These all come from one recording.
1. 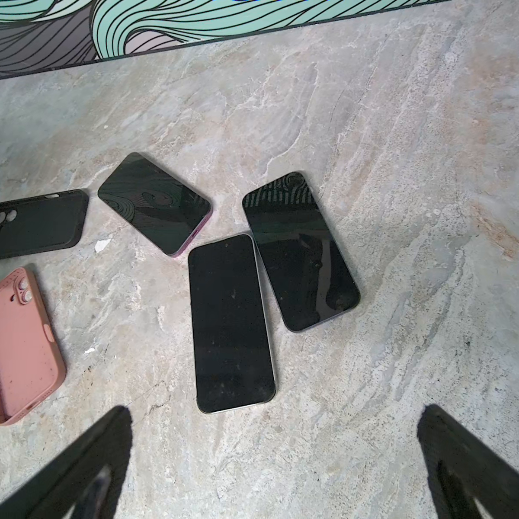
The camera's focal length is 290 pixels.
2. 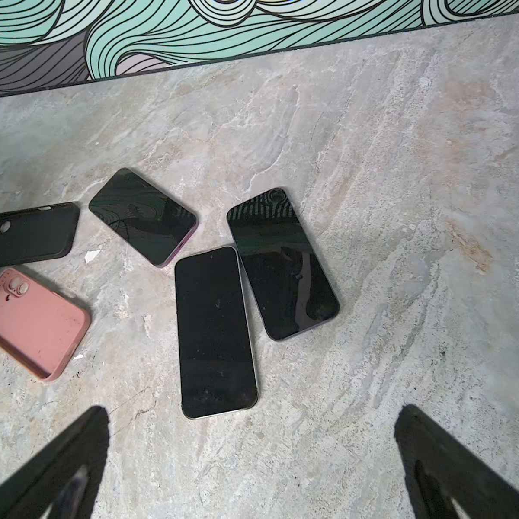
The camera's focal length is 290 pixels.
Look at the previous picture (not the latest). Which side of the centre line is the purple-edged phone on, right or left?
left
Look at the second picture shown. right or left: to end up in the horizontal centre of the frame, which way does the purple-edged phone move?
right
